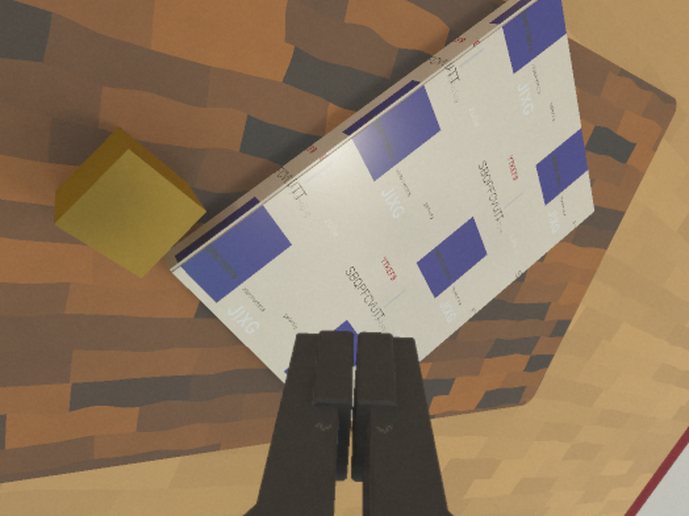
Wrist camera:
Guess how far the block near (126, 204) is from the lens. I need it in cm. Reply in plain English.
From the lens, the block near (126, 204) is about 13.7 centimetres away.
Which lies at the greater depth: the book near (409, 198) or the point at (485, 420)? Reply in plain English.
Of the book near (409, 198) and the point at (485, 420), the more remote from the camera is the point at (485, 420).
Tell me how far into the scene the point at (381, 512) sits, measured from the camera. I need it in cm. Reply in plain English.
The point at (381, 512) appears at a camera distance of 6.7 centimetres.
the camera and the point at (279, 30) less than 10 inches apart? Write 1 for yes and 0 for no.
1
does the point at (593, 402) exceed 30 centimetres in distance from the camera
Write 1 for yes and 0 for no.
1
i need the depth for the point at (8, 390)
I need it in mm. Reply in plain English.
From the lens, the point at (8, 390) is about 174 millimetres away.
